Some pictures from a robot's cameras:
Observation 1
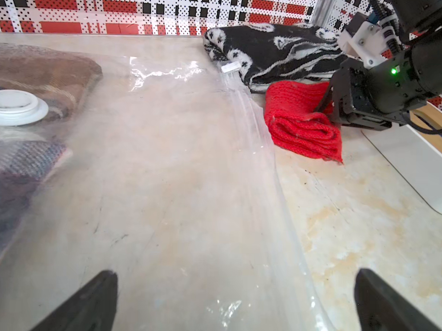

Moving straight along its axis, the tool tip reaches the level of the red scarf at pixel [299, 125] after 25.1 centimetres.
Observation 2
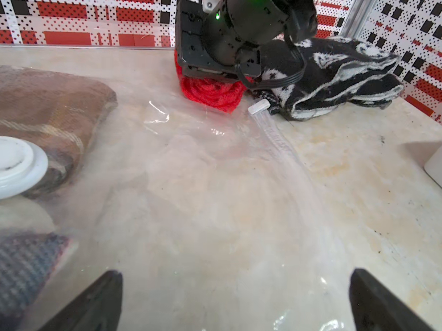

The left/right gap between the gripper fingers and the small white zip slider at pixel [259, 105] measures 3.9 centimetres right.
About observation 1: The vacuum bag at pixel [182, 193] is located 17.9 centimetres from the end effector's fingertips.
